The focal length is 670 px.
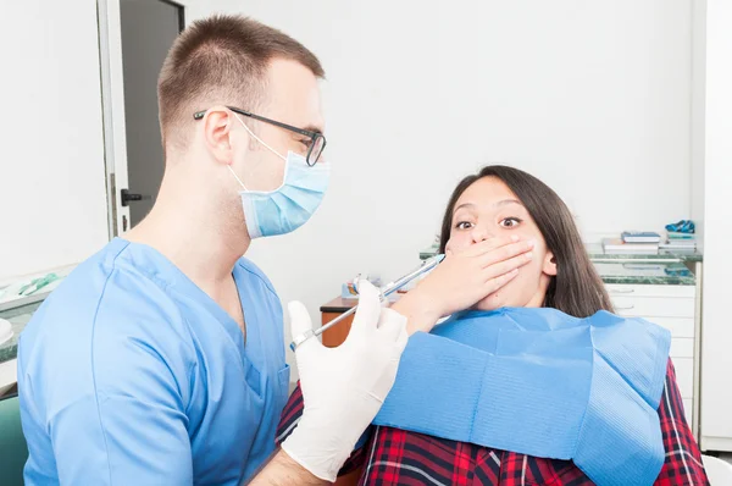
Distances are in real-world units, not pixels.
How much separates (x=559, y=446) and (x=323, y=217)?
117 inches

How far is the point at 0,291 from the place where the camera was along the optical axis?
7.33 feet

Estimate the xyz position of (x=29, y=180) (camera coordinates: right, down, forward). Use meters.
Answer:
(-1.35, -0.25, 2.71)

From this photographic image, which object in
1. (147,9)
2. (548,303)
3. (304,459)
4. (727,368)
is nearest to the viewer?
(304,459)

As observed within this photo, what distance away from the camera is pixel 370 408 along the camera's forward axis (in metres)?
1.01

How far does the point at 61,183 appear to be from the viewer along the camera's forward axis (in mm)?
2879

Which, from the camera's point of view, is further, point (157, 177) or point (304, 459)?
point (157, 177)

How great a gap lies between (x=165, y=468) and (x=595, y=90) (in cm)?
322

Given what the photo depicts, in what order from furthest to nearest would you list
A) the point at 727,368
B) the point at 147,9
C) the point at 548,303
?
1. the point at 147,9
2. the point at 727,368
3. the point at 548,303

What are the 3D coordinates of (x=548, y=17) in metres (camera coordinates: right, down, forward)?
(0.98, -1.21, 3.62)

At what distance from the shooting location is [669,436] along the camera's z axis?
119 centimetres

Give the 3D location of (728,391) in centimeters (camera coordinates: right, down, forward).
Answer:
(162, 66, 300)

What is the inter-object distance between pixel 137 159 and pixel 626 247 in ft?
8.29

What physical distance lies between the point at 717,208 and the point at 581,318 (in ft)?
6.10

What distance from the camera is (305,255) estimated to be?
4.06m

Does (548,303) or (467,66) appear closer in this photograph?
(548,303)

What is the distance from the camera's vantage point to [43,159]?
2.77 metres

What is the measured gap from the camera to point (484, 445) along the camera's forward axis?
3.82ft

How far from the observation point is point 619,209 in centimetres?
359

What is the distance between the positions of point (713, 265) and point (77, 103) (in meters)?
2.91

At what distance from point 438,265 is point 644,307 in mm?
1777

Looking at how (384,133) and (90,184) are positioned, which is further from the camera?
(384,133)

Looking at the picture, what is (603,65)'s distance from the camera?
356 centimetres
